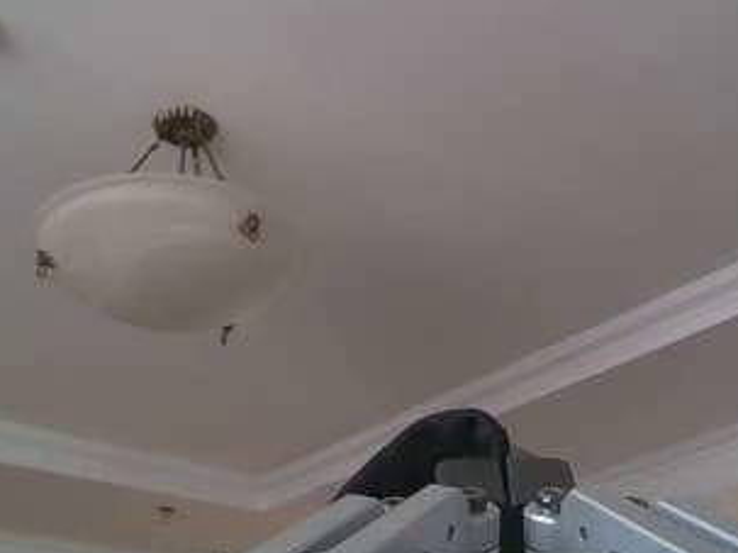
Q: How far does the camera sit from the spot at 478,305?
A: 304.1 cm.
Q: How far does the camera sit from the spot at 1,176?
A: 244.7 cm.
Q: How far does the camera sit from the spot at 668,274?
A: 289.6 cm.
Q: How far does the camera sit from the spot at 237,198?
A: 188.1 cm.
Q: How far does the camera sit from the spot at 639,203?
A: 256.0 cm.
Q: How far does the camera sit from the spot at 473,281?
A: 290.2 cm.
